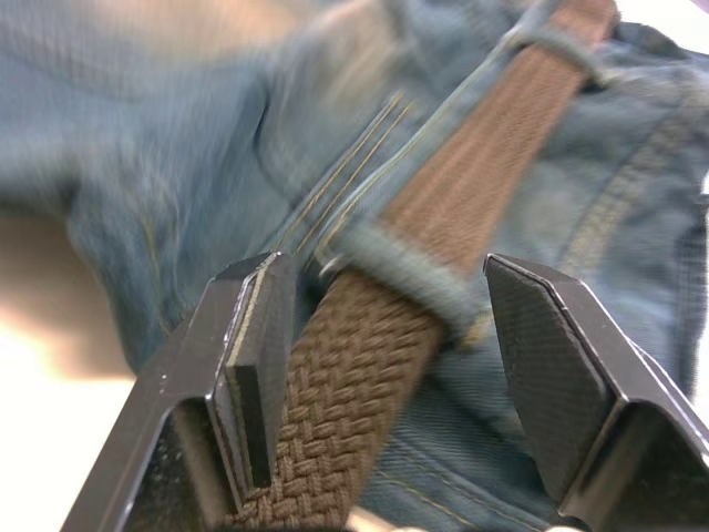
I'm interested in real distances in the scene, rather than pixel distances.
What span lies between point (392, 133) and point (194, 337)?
0.358ft

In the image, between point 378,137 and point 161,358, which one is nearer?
point 161,358

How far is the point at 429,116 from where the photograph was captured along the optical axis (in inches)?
6.16

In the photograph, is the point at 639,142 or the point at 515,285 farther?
the point at 639,142

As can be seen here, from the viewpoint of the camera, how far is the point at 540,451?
74mm

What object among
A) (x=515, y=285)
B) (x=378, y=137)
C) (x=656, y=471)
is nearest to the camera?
(x=656, y=471)

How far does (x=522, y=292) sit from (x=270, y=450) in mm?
53

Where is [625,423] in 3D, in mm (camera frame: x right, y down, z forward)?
(37, 22, 58)

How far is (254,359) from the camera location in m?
0.061

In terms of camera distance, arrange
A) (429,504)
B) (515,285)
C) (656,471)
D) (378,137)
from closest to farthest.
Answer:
(656,471)
(515,285)
(429,504)
(378,137)

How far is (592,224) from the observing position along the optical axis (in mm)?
160

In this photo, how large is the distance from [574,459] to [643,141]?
0.531 ft

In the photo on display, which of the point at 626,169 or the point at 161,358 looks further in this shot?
the point at 626,169

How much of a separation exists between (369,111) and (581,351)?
11.4cm

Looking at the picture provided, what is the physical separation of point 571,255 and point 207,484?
13.9 centimetres

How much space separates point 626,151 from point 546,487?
0.152m

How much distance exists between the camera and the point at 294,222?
0.409ft

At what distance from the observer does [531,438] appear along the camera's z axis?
0.077 m

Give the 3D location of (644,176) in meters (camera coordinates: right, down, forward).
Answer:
(0.117, -0.035, 0.170)

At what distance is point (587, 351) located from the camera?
63 millimetres

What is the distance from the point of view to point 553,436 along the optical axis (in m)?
0.070

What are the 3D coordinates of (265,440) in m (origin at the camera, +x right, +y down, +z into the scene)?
(-0.013, 0.027, 0.066)

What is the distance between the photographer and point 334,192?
0.129 meters
